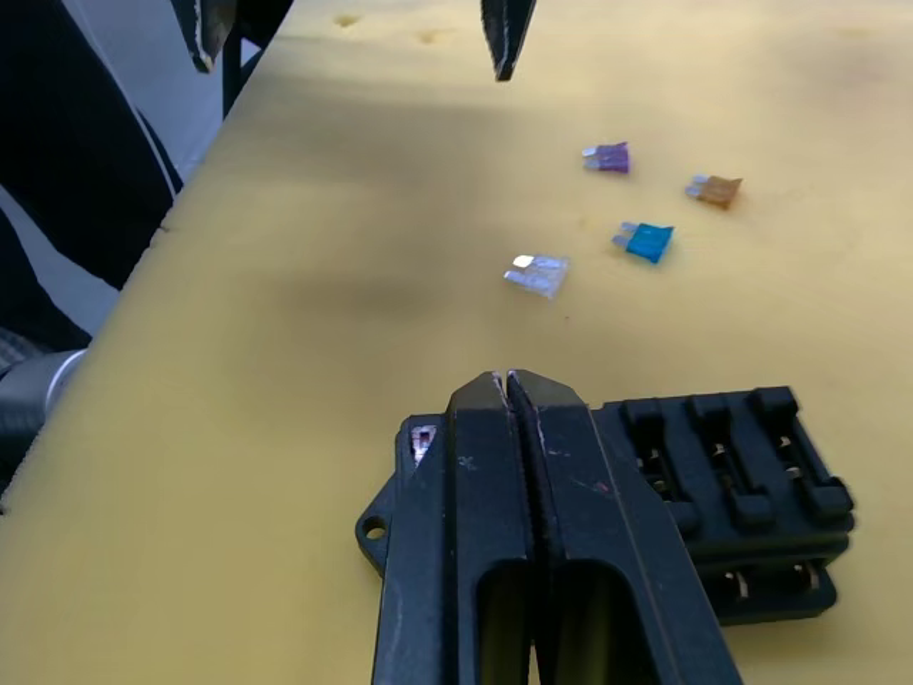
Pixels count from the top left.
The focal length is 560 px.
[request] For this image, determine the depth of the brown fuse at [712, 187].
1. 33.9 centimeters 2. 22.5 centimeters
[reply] 2
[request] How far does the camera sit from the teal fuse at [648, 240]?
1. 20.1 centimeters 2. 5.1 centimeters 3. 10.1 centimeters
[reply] 1
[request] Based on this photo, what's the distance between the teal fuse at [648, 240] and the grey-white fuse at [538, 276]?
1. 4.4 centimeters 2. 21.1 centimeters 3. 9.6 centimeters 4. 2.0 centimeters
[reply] 1
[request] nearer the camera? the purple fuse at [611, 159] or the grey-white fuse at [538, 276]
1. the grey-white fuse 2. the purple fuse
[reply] 1
